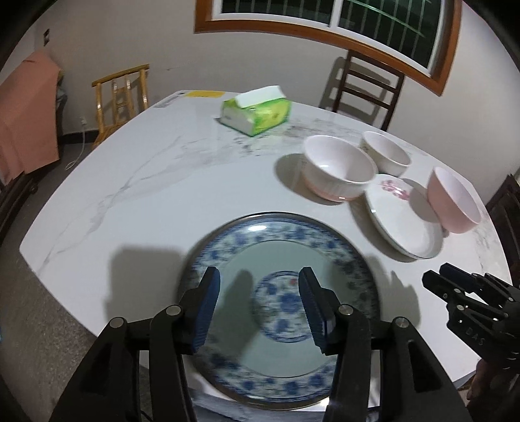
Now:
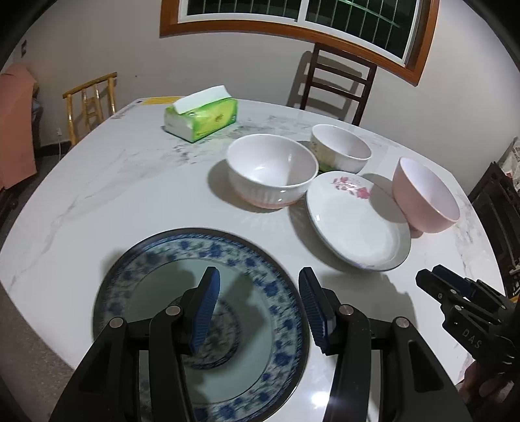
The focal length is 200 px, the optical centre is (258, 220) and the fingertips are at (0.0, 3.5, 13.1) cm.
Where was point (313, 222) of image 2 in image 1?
[372, 215]
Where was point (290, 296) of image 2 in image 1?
[365, 274]
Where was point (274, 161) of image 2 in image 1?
[335, 161]
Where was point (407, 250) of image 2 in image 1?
[440, 245]
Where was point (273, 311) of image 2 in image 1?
[350, 287]
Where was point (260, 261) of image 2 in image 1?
[340, 244]
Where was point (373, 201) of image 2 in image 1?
[412, 202]
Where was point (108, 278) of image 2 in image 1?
[192, 257]
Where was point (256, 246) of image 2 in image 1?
[335, 231]
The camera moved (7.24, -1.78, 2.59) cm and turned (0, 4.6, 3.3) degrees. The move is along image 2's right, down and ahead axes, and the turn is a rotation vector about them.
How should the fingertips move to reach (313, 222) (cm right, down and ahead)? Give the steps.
Match in image 1: (372, 215)
Lens distortion: too large to triangulate
Depth by eye: about 22.1 cm
Right of the camera = (x - centre x) * depth / focal length = (313 - 258) * 22.1 / 200 = 6.1 cm
Down from the camera = (y - centre y) * depth / focal length = (222 - 220) * 22.1 / 200 = 0.2 cm
From the fingertips = (right, down, depth) - fingertips = (6.1, 0.2, 22.1) - (0.0, 3.5, 13.1) = (6.1, -3.3, 9.0) cm
Between the fingers? no
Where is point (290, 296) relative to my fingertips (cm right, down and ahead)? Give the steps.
Match in image 1: (365, 274)
Lens distortion: too large to triangulate
Depth by eye: about 16.9 cm
Right of the camera: about 2.8 cm
Down from the camera: about 6.8 cm
From the fingertips = (right, down, depth) - fingertips = (2.8, 6.8, 16.9) - (0.0, 3.5, 13.1) = (2.8, 3.3, 3.8) cm
Between the fingers? no
